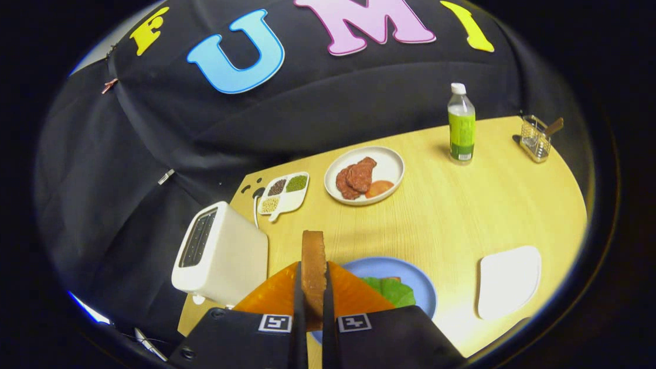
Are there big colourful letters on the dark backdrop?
Yes, there are.

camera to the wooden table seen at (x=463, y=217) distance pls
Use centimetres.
29.5cm

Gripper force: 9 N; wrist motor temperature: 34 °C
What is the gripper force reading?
The gripper force reading is 9 N.

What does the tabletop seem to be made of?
Light-coloured wood

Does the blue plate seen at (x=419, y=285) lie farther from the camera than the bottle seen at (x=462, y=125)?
no

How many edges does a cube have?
A cube has twelve edges.

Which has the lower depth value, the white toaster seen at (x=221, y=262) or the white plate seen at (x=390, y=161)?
the white toaster

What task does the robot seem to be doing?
It seems to be putting together a sandwich or burger on a plate.

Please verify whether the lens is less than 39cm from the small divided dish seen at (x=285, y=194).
no

